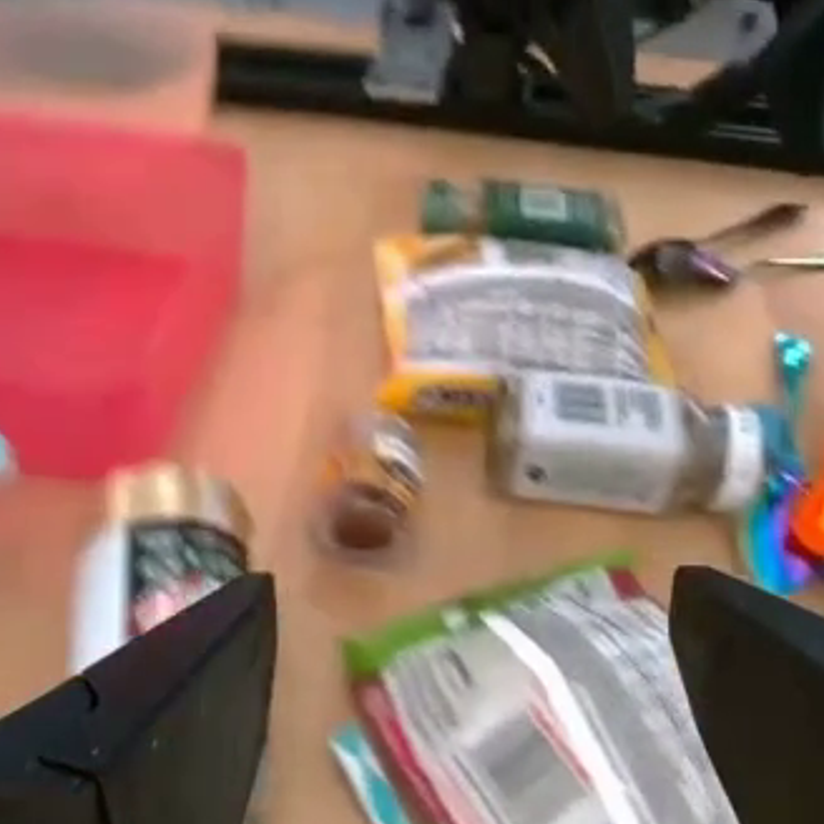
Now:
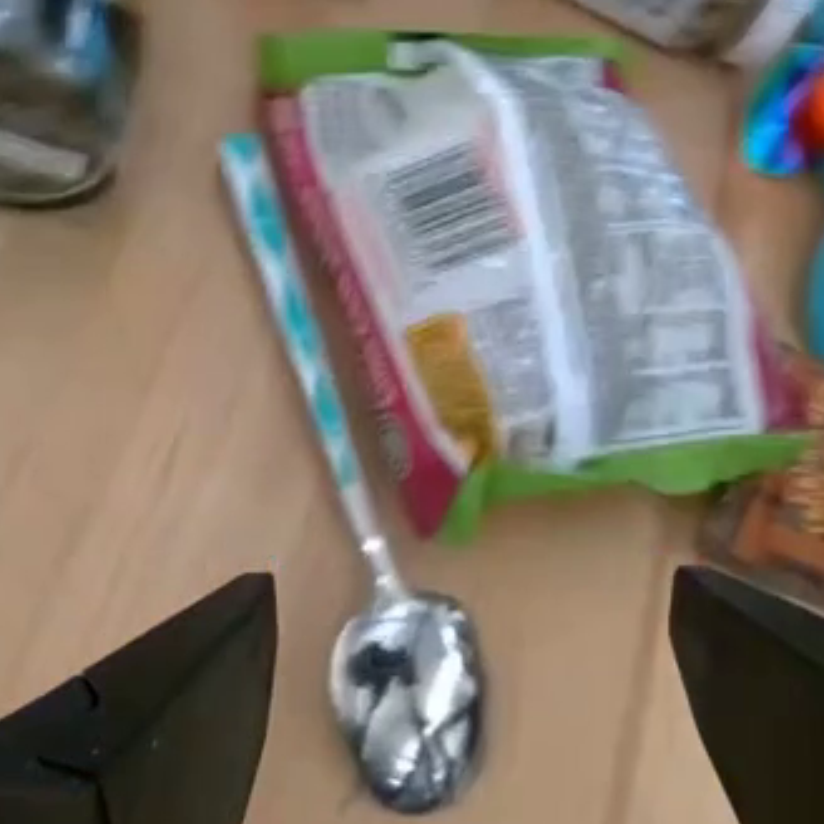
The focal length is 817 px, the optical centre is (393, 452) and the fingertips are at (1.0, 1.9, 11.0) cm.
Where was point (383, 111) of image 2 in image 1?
[452, 676]
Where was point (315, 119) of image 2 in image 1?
[400, 698]
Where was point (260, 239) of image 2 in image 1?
[382, 822]
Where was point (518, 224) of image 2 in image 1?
[584, 771]
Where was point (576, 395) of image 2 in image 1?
out of view
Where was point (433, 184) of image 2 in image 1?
[509, 751]
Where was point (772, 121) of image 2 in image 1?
[769, 549]
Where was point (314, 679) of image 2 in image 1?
out of view
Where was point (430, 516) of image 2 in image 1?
out of view
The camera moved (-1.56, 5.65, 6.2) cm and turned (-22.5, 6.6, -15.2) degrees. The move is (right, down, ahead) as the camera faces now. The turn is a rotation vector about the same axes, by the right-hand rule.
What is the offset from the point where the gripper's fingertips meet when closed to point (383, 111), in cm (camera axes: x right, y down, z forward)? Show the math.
In image 1: (452, 676)
Lens distortion: small
With the camera's turn undone = (452, 676) rotated by (22.5, -6.6, 15.2) degrees = (340, 348)
Shift in y = 348 - 111 = 237 px
Pixels from centre = 348 - 452 = -104 px
Depth = (focal length · move down - pixels from centre · move ahead) / shift = (817 · 5.65 - (-104) · 6.2) / 237 = (4616.05 - (-644.8)) / 237 = 5260.85 / 237 = 22.2 cm
Right of the camera = (x - centre x) · depth / focal length = (383 - 393) · 22.2 / 817 = -0.3 cm
Down from the camera = (y - centre y) · depth / focal length = (111 - 452) · 22.2 / 817 = -9.3 cm
From the fingertips = (right, down, depth) - fingertips = (-0.3, -9.3, 22.2) - (1.0, 1.9, 11.0) = (-1.3, -11.2, 11.2) cm
Would the fingertips close on that exact spot? no
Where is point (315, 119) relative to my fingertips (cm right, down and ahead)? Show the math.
In image 1: (400, 698)
Lens distortion: small
With the camera's turn undone = (400, 698) rotated by (22.5, -6.6, 15.2) degrees = (286, 355)
Shift in y = 355 - 119 = 236 px
Pixels from centre = 355 - 452 = -97 px
Depth = (focal length · move down - pixels from centre · move ahead) / shift = (817 · 5.65 - (-97) · 6.2) / 236 = (4616.05 - (-601.4)) / 236 = 5217.45 / 236 = 22.1 cm
Right of the camera = (x - centre x) · depth / focal length = (315 - 393) · 22.1 / 817 = -2.1 cm
Down from the camera = (y - centre y) · depth / focal length = (119 - 452) · 22.1 / 817 = -9.0 cm
From the fingertips = (right, down, depth) - fingertips = (-2.1, -9.0, 22.1) - (1.0, 1.9, 11.0) = (-3.1, -10.9, 11.1) cm
Would the fingertips close on that exact spot? no
